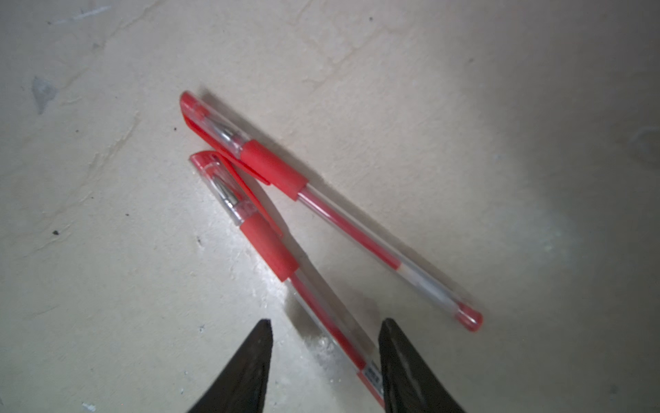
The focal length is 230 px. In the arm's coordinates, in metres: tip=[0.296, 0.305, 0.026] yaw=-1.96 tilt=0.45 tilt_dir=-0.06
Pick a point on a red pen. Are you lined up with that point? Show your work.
Red pen: at (234, 145)
Where the gripper would land: (330, 325)
Error right in the image ~ -0.041 m
Error up in the image ~ 0.074 m
Image right, in the arm's axes = (cos(yaw), sin(yaw)) = (cos(-1.96), sin(-1.96)) = (-0.379, -0.925)
Image up, in the arm's axes = (-sin(yaw), cos(yaw)) = (0.925, -0.379)
Move = error right * image right + error up * image up = -0.041 * (-0.379, -0.925) + 0.074 * (0.925, -0.379) = (0.084, 0.010) m
Goal = tip + move = (0.296, 0.305) + (0.084, 0.010) = (0.380, 0.315) m
Distance to move = sqrt(0.084**2 + 0.010**2) = 0.085 m
Lined up (within 0.02 m)? 0.085 >= 0.02, so no
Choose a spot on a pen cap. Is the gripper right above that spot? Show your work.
Pen cap: at (223, 185)
Where the gripper would land: (330, 325)
Error right in the image ~ -0.049 m
Error up in the image ~ 0.058 m
Image right, in the arm's axes = (cos(yaw), sin(yaw)) = (cos(-1.96), sin(-1.96)) = (-0.379, -0.925)
Image up, in the arm's axes = (-sin(yaw), cos(yaw)) = (0.925, -0.379)
Move = error right * image right + error up * image up = -0.049 * (-0.379, -0.925) + 0.058 * (0.925, -0.379) = (0.072, 0.023) m
Goal = tip + move = (0.296, 0.305) + (0.072, 0.023) = (0.368, 0.328) m
Distance to move = sqrt(0.072**2 + 0.023**2) = 0.076 m
Lined up (within 0.02 m)? 0.076 >= 0.02, so no
